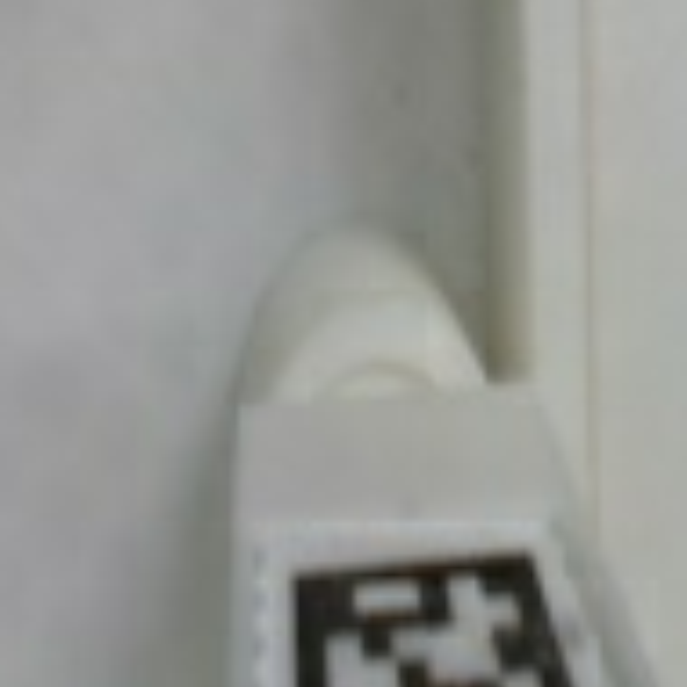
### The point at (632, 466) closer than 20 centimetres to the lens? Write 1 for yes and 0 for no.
1

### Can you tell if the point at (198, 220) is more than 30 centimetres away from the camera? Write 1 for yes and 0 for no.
0

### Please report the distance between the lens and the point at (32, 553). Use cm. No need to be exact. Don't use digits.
Fifteen centimetres.

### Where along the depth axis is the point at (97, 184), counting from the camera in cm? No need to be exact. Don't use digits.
Fifteen centimetres.

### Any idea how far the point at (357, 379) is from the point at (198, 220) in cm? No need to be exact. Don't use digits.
Three centimetres.

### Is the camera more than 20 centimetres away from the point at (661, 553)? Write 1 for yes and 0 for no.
0

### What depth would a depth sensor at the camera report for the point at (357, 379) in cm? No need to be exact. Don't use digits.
Thirteen centimetres.

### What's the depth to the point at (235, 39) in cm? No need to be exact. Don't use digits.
Fifteen centimetres.

